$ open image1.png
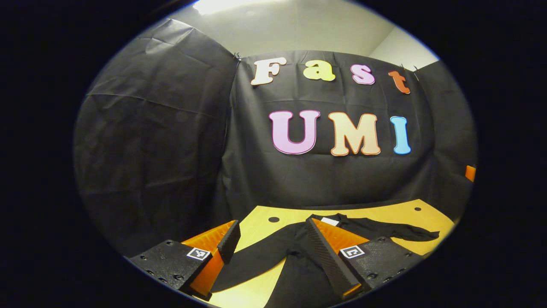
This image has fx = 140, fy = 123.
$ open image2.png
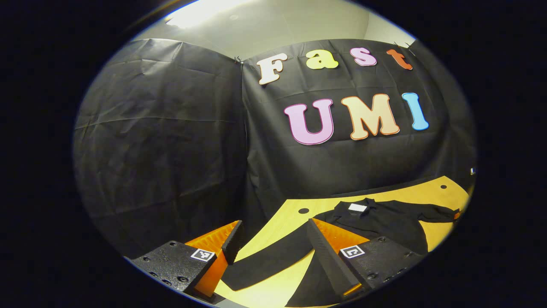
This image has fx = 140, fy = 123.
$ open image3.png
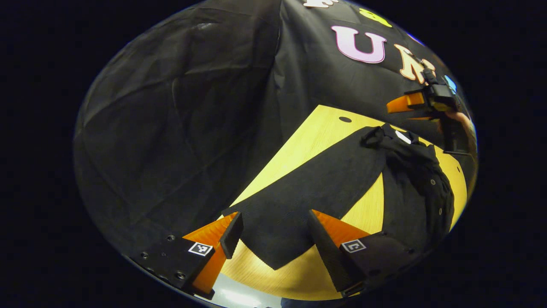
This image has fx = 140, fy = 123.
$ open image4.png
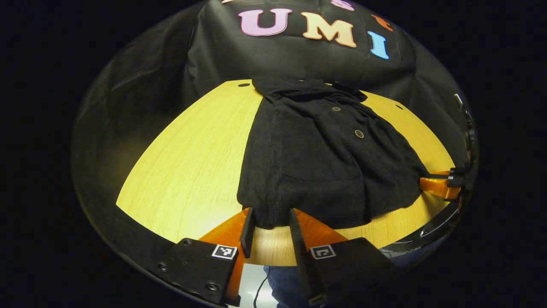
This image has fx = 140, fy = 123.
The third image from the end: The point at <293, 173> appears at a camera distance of 33.7 inches.
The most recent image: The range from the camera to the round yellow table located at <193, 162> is 7.0 inches.
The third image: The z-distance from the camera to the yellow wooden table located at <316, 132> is 14.1 inches.
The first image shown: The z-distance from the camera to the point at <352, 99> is 27.3 inches.
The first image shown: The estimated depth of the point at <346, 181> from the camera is 27.1 inches.
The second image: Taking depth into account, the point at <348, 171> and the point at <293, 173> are 13.4 inches apart.
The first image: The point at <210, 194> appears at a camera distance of 28.7 inches.
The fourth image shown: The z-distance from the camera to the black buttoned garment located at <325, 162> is 6.8 inches.
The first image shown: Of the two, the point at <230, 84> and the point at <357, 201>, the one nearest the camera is the point at <357, 201>.
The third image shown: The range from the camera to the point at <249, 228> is 5.8 inches.
